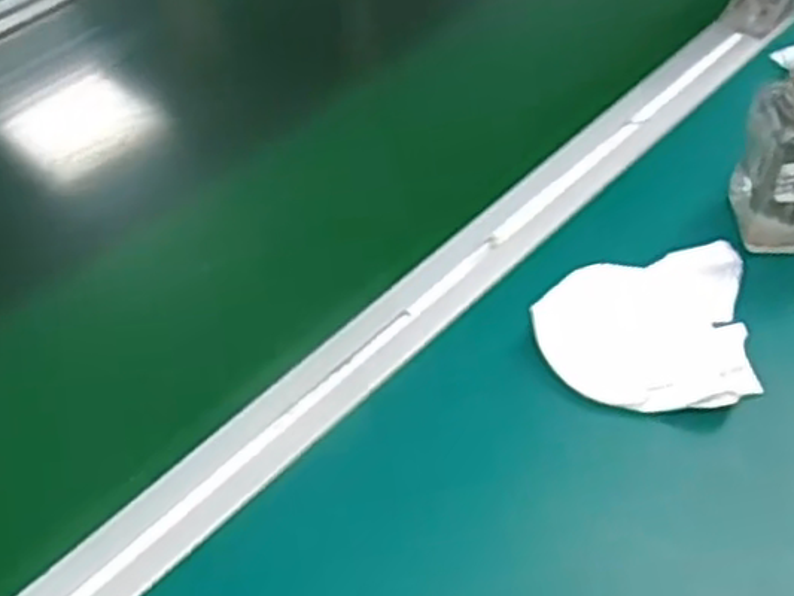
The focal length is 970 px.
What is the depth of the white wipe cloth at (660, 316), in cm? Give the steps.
Endpoints: (532, 330), (747, 330)
Physical size ≈ 11.0 cm
Apparent size = 747 - 532 = 215 px
Depth = focal length · physical size / apparent size = 970 · 11.0 / 215 = 49.6 cm
